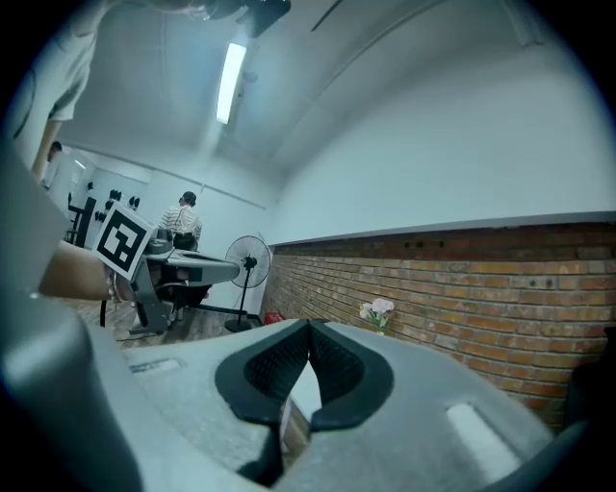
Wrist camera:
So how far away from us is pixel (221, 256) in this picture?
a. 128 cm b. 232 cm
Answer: b
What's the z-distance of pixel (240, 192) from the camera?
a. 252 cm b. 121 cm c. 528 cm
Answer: a
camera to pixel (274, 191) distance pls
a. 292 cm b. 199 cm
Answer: a
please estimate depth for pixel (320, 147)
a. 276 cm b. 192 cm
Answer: b
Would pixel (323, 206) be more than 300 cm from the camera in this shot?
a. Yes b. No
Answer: b
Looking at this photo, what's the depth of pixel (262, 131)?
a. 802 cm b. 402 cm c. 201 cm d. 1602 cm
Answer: c
